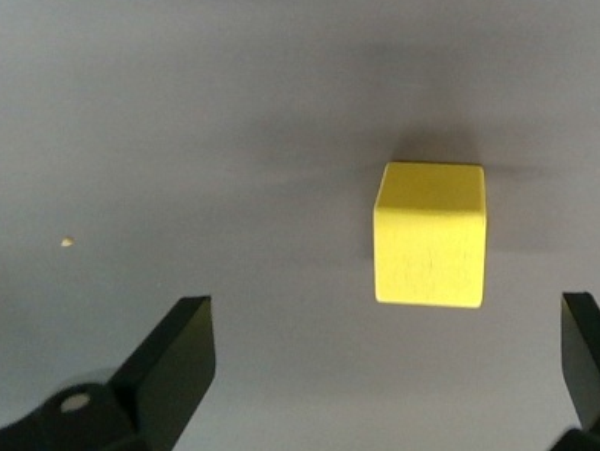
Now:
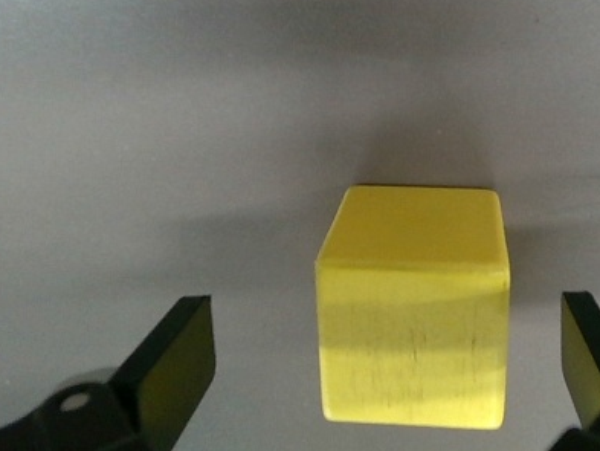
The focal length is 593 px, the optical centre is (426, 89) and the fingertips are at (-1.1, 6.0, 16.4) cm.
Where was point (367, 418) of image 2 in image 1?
[401, 299]
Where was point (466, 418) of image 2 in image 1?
[460, 299]
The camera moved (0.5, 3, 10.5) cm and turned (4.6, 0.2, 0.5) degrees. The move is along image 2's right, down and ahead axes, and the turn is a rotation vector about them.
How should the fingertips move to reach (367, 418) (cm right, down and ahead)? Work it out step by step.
In image 1: (401, 299)
Lens distortion: small
With the camera's turn undone = (401, 299) rotated by (-4.6, -0.2, -0.5) degrees = (400, 355)
Parallax in y = 355 - 418 = -63 px
Pixels from centre = 355 - 89 = 266 px
Depth = (focal length * move down - pixels from centre * move ahead) / parallax = (593 * 3 - 266 * 10.5) / (-63) = (1779 - 2793) / (-63) = -1014 / (-63) = 16.1 cm
Right of the camera = (x - centre x) * depth / focal length = (367 - 426) * 16.1 / 593 = -1.6 cm
Down from the camera = (y - centre y) * depth / focal length = (418 - 89) * 16.1 / 593 = 8.9 cm
Offset = (right, down, depth) - fingertips = (-1.6, 8.9, 16.1) - (-1.1, 6.0, 16.4) = (-0.5, 2.9, -0.3) cm
Between the fingers? no
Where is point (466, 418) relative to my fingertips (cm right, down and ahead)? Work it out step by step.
In image 1: (460, 299)
Lens distortion: small
With the camera's turn undone = (460, 299) rotated by (-4.6, -0.2, -0.5) degrees = (461, 354)
Parallax in y = 354 - 418 = -64 px
Pixels from centre = 354 - 89 = 265 px
Depth = (focal length * move down - pixels from centre * move ahead) / parallax = (593 * 3 - 265 * 10.5) / (-64) = (1779 - 2782.5) / (-64) = -1003.5 / (-64) = 15.7 cm
Right of the camera = (x - centre x) * depth / focal length = (466 - 426) * 15.7 / 593 = 1.1 cm
Down from the camera = (y - centre y) * depth / focal length = (418 - 89) * 15.7 / 593 = 8.7 cm
Offset = (right, down, depth) - fingertips = (1.1, 8.7, 15.7) - (-1.1, 6.0, 16.4) = (2.2, 2.7, -0.7) cm
Between the fingers? no
